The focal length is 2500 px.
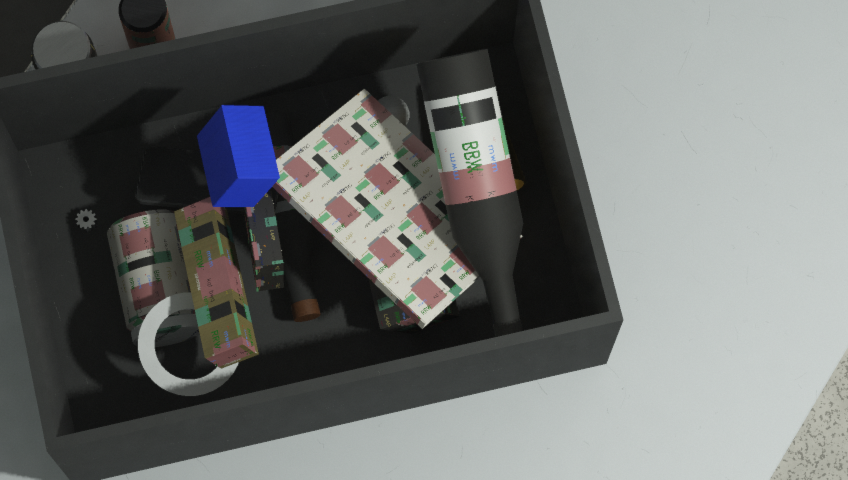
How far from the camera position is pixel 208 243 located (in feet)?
8.696

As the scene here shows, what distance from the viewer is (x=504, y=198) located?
2589 mm

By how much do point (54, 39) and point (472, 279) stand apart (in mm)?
531

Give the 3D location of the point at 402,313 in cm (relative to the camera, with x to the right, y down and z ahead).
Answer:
(-2.3, 7.9, 270.2)

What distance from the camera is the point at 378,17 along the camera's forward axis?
8.772ft

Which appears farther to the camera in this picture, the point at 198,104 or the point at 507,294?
the point at 198,104

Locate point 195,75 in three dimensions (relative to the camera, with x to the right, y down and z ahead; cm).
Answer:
(-24.8, -17.9, 271.6)

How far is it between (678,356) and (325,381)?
0.449 m

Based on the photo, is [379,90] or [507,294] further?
[379,90]

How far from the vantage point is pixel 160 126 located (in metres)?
2.831

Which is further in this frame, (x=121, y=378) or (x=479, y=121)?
(x=121, y=378)

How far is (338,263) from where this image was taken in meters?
2.792

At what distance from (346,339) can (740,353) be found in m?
0.437

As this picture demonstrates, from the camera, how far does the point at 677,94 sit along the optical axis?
2849mm

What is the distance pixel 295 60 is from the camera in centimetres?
274.5

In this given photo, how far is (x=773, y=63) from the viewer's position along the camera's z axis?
2859 mm

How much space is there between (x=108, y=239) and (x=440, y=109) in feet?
1.381
